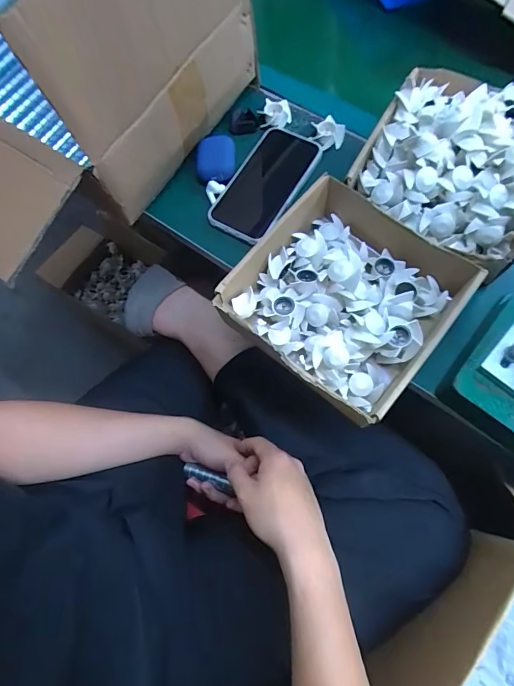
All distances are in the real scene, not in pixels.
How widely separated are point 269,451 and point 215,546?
17.4 cm

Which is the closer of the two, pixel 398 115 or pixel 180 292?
pixel 398 115

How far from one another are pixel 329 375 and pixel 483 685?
1.302 feet

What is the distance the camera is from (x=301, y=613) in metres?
0.318

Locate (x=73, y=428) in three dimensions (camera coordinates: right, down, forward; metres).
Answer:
(-0.226, 0.106, 0.482)

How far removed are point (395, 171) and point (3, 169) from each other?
0.452 m

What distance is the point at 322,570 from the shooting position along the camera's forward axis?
33.0cm

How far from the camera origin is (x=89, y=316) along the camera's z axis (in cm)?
118.2

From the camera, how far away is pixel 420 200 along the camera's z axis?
0.421 metres

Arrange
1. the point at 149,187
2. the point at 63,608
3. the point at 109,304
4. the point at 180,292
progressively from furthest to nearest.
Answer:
the point at 109,304, the point at 180,292, the point at 149,187, the point at 63,608

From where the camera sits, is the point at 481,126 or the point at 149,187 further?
the point at 149,187

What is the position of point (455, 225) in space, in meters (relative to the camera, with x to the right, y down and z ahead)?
(0.211, -0.125, 0.416)

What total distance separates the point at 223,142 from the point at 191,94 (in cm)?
9.8

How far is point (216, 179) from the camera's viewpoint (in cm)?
49.1

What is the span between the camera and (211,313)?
1.915 feet

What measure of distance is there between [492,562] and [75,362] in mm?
1188

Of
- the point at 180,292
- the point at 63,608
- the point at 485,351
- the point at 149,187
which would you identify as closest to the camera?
the point at 63,608

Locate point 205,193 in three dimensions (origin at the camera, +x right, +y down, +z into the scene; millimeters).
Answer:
(-67, -192, 504)

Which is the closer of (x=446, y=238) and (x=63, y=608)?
(x=63, y=608)

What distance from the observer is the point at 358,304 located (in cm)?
40.5

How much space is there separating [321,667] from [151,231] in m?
0.873

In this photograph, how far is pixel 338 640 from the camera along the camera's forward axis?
0.306 metres

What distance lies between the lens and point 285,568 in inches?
13.30
